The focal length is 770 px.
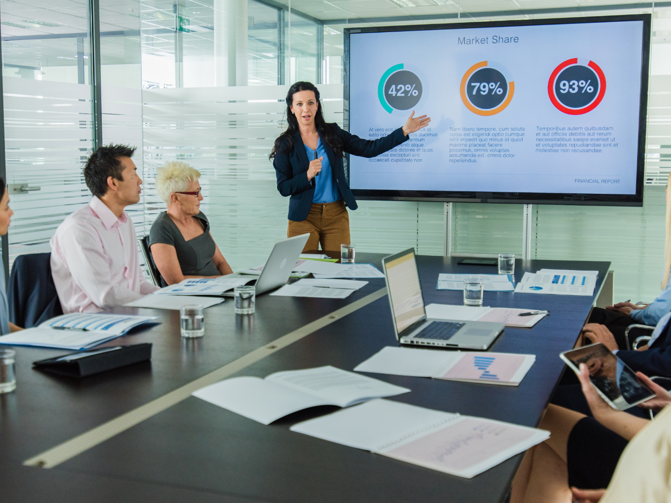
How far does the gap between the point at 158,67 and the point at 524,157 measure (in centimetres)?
296

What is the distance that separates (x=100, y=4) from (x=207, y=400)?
15.4ft

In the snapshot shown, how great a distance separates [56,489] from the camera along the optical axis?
119 cm

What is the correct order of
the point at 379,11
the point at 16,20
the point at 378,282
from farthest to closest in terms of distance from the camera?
1. the point at 379,11
2. the point at 16,20
3. the point at 378,282

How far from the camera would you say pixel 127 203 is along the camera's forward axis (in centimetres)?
346

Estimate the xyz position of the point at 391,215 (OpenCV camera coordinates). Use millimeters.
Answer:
(429, -274, 5977)

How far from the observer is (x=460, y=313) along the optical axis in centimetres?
267

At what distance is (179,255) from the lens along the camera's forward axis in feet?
12.6

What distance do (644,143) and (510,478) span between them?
437 cm

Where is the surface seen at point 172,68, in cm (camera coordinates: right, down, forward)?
(-133, -150, 626)

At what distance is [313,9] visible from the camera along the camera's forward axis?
597 centimetres

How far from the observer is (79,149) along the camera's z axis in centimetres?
543

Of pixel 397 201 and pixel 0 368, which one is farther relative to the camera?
pixel 397 201

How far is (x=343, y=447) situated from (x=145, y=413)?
1.44 feet

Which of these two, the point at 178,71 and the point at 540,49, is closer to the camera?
the point at 540,49

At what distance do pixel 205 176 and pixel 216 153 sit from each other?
0.72 feet

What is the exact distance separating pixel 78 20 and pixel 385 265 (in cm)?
413

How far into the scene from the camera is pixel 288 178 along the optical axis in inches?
198

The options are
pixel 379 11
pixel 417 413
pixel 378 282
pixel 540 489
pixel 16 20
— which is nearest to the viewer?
pixel 417 413

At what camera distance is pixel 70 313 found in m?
2.99

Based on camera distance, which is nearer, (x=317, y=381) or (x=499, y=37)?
(x=317, y=381)

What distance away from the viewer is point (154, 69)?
6176mm

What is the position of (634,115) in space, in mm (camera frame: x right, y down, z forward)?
(1947, -885, 5155)
